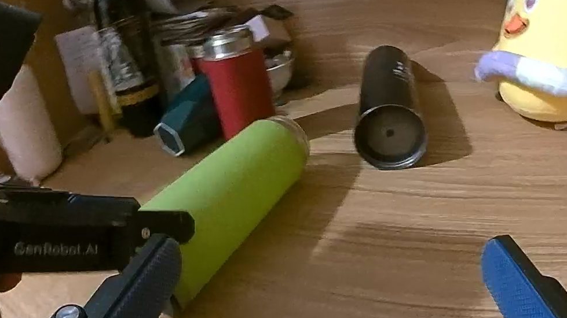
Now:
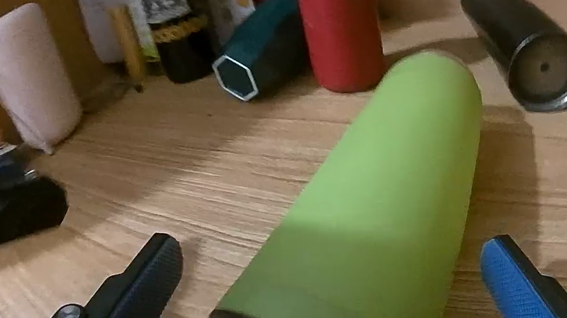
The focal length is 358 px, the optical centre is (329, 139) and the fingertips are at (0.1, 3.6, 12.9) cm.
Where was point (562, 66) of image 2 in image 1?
[408, 132]
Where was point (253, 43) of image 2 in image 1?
[181, 113]
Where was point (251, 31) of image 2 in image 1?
[181, 104]
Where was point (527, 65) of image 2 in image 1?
[373, 131]
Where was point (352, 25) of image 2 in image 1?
[248, 103]
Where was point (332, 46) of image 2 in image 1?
[234, 118]
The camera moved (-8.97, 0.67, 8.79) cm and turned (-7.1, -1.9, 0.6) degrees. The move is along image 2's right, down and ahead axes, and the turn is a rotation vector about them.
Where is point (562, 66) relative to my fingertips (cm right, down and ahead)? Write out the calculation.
Match in image 1: (408, 132)
Lens distortion: too large to triangulate
Depth: about 21.5 cm
Right of the camera: about 16.9 cm
Down from the camera: about -5.3 cm
Offset = (right, down, depth) - fingertips = (16.9, -5.3, 21.5) - (0.1, 3.6, 12.9) = (16.8, -8.9, 8.6) cm
Between the fingers? no
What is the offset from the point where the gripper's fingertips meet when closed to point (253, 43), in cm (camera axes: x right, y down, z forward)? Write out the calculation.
Match in image 1: (181, 113)
Lens distortion: too large to triangulate
Depth: about 28.2 cm
Right of the camera: about -6.2 cm
Down from the camera: about -8.0 cm
Offset = (right, down, depth) - fingertips = (-6.2, -8.0, 28.2) - (0.1, 3.6, 12.9) = (-6.3, -11.6, 15.3) cm
Between the fingers? no
